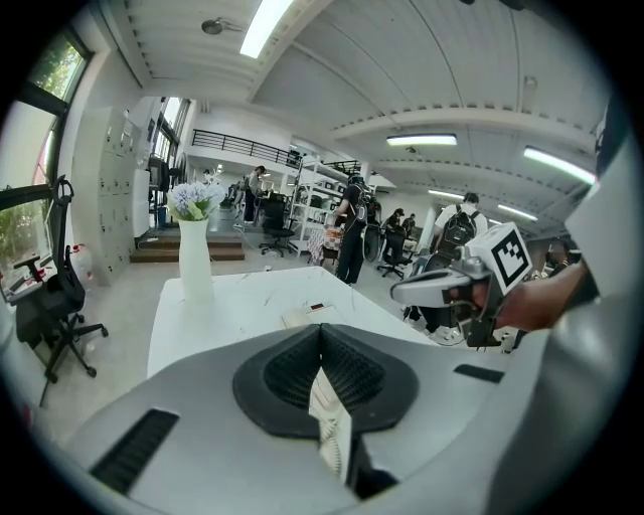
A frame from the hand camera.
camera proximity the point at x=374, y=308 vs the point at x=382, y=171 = the point at x=374, y=308
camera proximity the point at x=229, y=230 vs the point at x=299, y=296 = the point at x=299, y=296
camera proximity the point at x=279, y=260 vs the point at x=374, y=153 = the point at x=279, y=260
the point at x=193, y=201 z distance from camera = 26 cm
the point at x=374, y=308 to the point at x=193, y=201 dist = 65 cm
